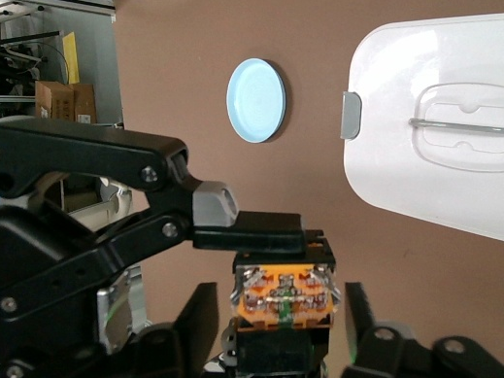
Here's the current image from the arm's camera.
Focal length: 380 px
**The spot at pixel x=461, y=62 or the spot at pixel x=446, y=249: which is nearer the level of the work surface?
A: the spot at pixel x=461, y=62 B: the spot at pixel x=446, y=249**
B

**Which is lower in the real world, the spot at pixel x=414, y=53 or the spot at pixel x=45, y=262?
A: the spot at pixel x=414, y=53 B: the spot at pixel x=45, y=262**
A

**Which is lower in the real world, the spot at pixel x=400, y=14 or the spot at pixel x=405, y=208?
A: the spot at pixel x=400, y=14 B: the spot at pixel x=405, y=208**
A

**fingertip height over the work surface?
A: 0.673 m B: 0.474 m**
B

